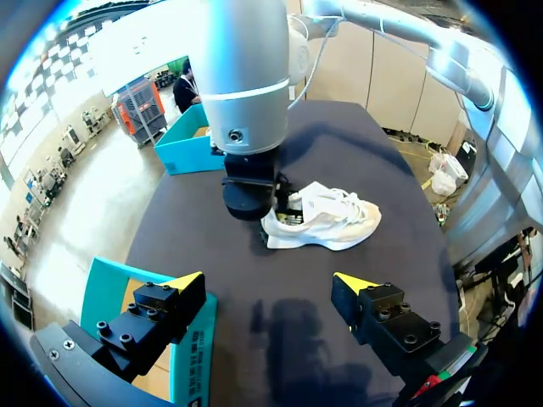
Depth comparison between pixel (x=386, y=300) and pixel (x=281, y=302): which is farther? Pixel (x=281, y=302).
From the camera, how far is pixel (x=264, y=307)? Approximately 0.326 meters.
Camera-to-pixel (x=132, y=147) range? Approximately 2.733 meters.
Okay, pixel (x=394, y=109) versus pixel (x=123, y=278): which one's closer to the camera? Pixel (x=123, y=278).
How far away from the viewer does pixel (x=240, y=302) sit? Approximately 0.336 meters.
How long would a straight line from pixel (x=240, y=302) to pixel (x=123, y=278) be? Approximately 0.340 meters.
